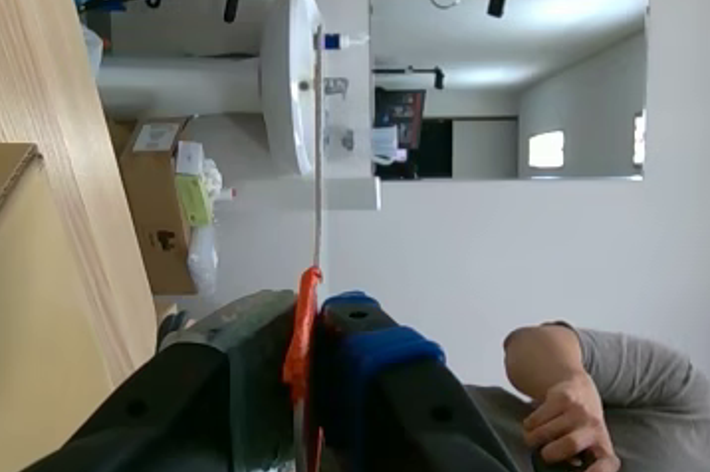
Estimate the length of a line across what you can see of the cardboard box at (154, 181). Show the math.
Actual span ≈ 50.6 cm
Edge pixels: (152, 119), (160, 294)
Span in the image = √((160 - 152)² + (294 - 119)²) = 175 px
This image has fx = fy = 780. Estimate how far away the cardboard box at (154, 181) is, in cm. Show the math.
Distance = focal length · actual span / span in the image = 780 · 50.6 / 175 = 225.5 cm
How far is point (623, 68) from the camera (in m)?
2.51
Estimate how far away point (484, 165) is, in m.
2.66
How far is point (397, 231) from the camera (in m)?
2.53
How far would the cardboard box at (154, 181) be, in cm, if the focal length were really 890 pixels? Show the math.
Distance = focal length · actual span / span in the image = 890 · 50.6 / 175 = 257.3 cm
